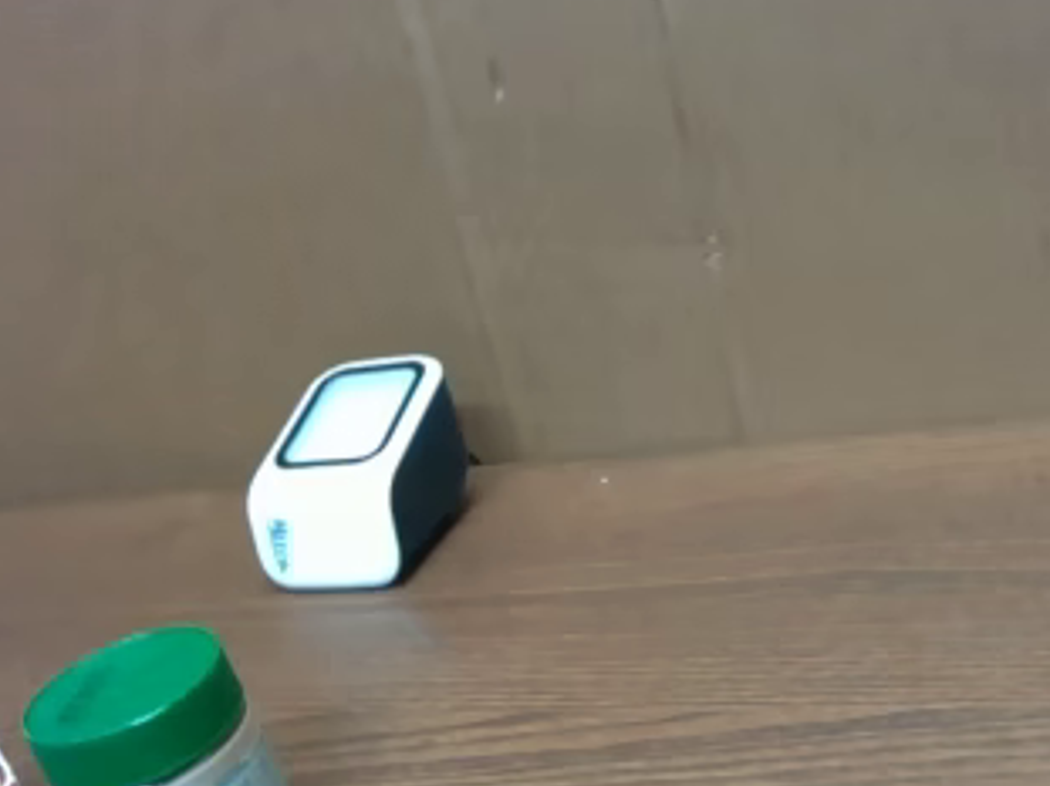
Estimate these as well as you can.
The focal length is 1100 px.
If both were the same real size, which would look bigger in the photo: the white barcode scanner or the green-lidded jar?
The green-lidded jar
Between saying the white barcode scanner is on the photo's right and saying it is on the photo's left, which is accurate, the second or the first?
The second
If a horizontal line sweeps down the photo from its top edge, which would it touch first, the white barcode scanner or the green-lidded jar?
The white barcode scanner
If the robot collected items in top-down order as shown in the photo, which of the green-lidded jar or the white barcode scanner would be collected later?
The green-lidded jar
